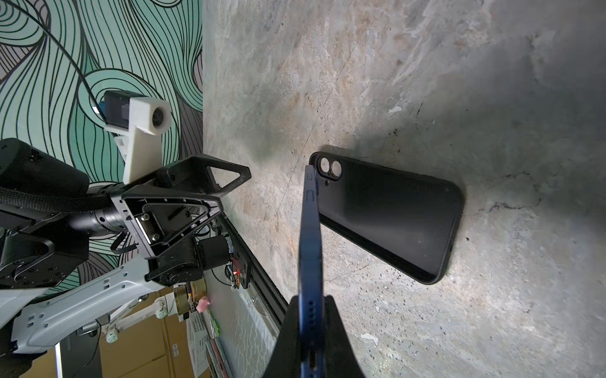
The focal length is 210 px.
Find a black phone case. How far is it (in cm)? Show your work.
Location: (396, 211)
Endpoints: (368, 251), (390, 168)
Apparent size = sqrt((390 - 368)**2 + (251 - 168)**2) = 86 px
Physical size ~ 7.5 cm
Depth = focal length * physical size / apparent size = 210 * 7.5 / 86 = 18.3 cm
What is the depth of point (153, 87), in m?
0.554
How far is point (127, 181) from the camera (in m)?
0.218
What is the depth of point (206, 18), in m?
0.498
